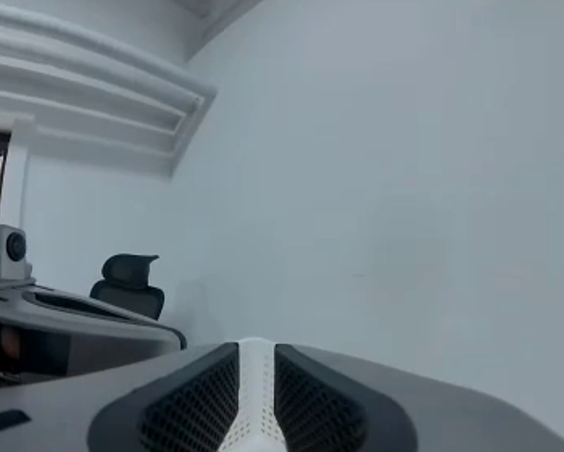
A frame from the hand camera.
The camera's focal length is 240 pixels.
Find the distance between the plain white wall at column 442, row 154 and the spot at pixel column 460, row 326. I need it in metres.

~0.511 m

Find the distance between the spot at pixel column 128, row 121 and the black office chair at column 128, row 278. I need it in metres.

~1.056 m

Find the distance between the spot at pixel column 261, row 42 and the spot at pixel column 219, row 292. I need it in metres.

~1.351 m

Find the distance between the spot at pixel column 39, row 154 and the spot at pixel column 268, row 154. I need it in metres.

~1.275 m

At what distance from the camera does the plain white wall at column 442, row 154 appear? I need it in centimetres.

~65.9 cm

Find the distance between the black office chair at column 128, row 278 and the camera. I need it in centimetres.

~96.9 cm

